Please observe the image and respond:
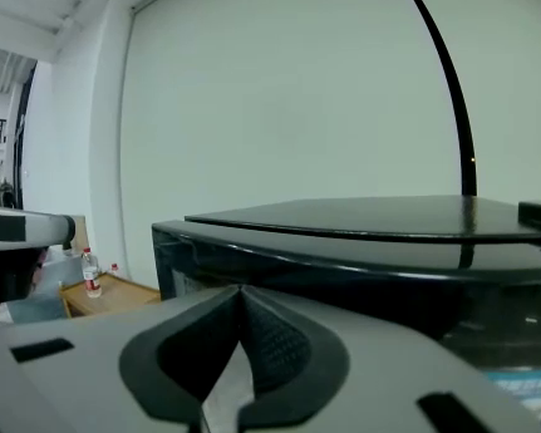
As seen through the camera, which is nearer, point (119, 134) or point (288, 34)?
point (288, 34)

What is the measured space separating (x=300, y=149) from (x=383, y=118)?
351 mm

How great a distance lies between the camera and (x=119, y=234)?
37.25 inches

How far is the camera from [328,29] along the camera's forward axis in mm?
592

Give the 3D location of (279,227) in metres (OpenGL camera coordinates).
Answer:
(0.007, -0.009, -0.150)

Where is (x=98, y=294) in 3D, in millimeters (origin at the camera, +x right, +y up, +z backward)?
(-751, -379, -627)

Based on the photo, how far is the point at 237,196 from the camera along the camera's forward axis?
0.800m

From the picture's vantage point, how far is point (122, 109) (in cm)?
86.4

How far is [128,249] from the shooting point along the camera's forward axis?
100.2cm

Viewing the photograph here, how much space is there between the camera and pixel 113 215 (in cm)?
90.5

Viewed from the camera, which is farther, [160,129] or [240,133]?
[160,129]

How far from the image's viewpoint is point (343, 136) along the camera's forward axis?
67.8 centimetres

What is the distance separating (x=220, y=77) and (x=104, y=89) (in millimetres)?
786

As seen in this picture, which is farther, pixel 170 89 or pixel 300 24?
pixel 170 89

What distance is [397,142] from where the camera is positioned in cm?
64.1

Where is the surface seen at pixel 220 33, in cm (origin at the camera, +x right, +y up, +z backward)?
(-22.3, 91.9, -67.6)

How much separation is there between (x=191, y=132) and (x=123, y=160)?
1.749ft

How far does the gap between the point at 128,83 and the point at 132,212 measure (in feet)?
2.791

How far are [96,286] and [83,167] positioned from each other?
686 millimetres

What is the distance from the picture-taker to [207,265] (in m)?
0.134

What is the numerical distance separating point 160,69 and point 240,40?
502 mm
